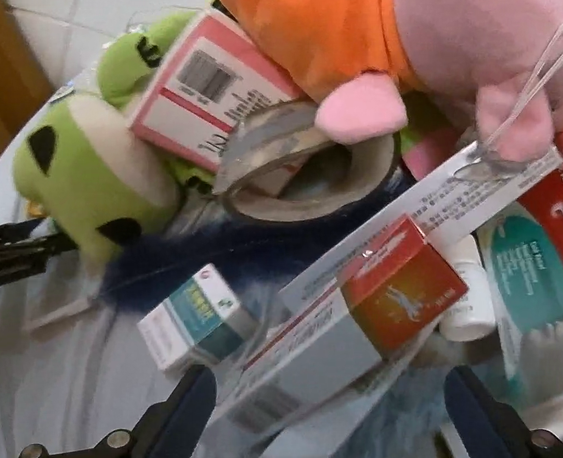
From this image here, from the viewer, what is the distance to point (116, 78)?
0.194 metres

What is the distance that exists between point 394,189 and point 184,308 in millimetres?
145

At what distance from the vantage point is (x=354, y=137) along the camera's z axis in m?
0.128

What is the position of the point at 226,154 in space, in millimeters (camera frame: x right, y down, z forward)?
(-32, -43, 188)

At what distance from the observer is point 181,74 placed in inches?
6.69

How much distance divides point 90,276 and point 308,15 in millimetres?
244

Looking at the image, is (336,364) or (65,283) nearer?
(336,364)

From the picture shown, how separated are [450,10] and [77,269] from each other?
1.014 feet

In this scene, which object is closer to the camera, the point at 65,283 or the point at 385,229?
the point at 385,229

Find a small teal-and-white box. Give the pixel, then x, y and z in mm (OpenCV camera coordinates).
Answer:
(196, 319), at (-46, 46, 170)

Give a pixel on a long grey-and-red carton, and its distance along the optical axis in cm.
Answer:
(337, 334), 10.4 cm

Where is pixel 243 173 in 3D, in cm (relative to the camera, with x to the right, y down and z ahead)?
(-2.0, -2.9, 17.2)

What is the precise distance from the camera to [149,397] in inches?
7.12

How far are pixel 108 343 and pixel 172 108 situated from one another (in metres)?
0.162

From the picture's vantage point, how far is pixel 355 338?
0.102m

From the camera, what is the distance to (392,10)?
4.41 inches

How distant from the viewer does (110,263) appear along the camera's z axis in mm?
220

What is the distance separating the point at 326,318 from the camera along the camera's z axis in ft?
0.360

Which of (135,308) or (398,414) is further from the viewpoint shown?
(135,308)
